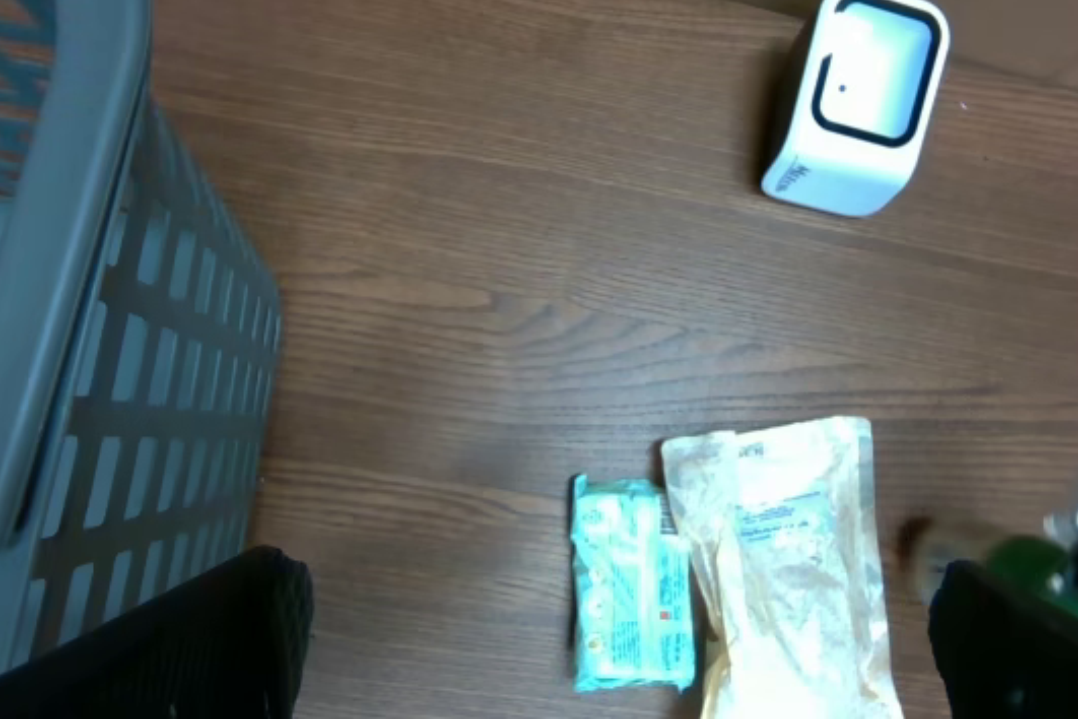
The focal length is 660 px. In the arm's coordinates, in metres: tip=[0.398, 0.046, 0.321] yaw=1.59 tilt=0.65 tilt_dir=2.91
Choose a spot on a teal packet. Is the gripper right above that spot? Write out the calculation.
Teal packet: pixel (634, 646)
Where the gripper would land: (515, 493)
Gap right in the image: about 0.070 m
Gap up in the image: about -0.086 m
Image right, in the arm's axes = (cos(yaw), sin(yaw)) = (cos(1.59), sin(1.59)) = (-0.019, 1.000)
Image up, in the arm's axes = (-sin(yaw), cos(yaw)) = (-1.000, -0.019)
Move = gap right * image right + gap up * image up = 0.070 * (-0.019, 1.000) + (-0.086) * (-1.000, -0.019) = (0.085, 0.072) m
Goal = tip + move = (0.398, 0.046) + (0.085, 0.072) = (0.483, 0.118) m
Distance to move = sqrt(0.085^2 + 0.072^2) = 0.111 m
Lined up (within 0.02 m)? 0.111 >= 0.02, so no
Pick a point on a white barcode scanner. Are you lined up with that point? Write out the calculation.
White barcode scanner: pixel (867, 55)
Where the gripper would land: (515, 493)
Gap right in the image: about 0.207 m
Gap up in the image: about 0.274 m
Image right, in the arm's axes = (cos(yaw), sin(yaw)) = (cos(1.59), sin(1.59)) = (-0.019, 1.000)
Image up, in the arm's axes = (-sin(yaw), cos(yaw)) = (-1.000, -0.019)
Move = gap right * image right + gap up * image up = 0.207 * (-0.019, 1.000) + 0.274 * (-1.000, -0.019) = (-0.278, 0.202) m
Goal = tip + move = (0.398, 0.046) + (-0.278, 0.202) = (0.120, 0.248) m
Distance to move = sqrt((-0.278)^2 + 0.202^2) = 0.344 m
Lined up (within 0.02 m)? 0.344 >= 0.02, so no
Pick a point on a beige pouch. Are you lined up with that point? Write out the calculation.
Beige pouch: pixel (772, 486)
Where the gripper would land: (515, 493)
Gap right in the image: about 0.162 m
Gap up in the image: about 0.006 m
Image right, in the arm's axes = (cos(yaw), sin(yaw)) = (cos(1.59), sin(1.59)) = (-0.019, 1.000)
Image up, in the arm's axes = (-sin(yaw), cos(yaw)) = (-1.000, -0.019)
Move = gap right * image right + gap up * image up = 0.162 * (-0.019, 1.000) + 0.006 * (-1.000, -0.019) = (-0.009, 0.162) m
Goal = tip + move = (0.398, 0.046) + (-0.009, 0.162) = (0.389, 0.208) m
Distance to move = sqrt((-0.009)^2 + 0.162^2) = 0.162 m
Lined up (within 0.02 m)? 0.162 >= 0.02, so no
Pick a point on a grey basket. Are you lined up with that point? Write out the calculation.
Grey basket: pixel (122, 295)
Where the gripper would land: (515, 493)
Gap right in the image: about -0.121 m
Gap up in the image: about 0.063 m
Image right, in the arm's axes = (cos(yaw), sin(yaw)) = (cos(1.59), sin(1.59)) = (-0.019, 1.000)
Image up, in the arm's axes = (-sin(yaw), cos(yaw)) = (-1.000, -0.019)
Move = gap right * image right + gap up * image up = -0.121 * (-0.019, 1.000) + 0.063 * (-1.000, -0.019) = (-0.061, -0.122) m
Goal = tip + move = (0.398, 0.046) + (-0.061, -0.122) = (0.337, -0.076) m
Distance to move = sqrt((-0.061)^2 + (-0.122)^2) = 0.136 m
Lined up (within 0.02 m)? 0.136 >= 0.02, so no
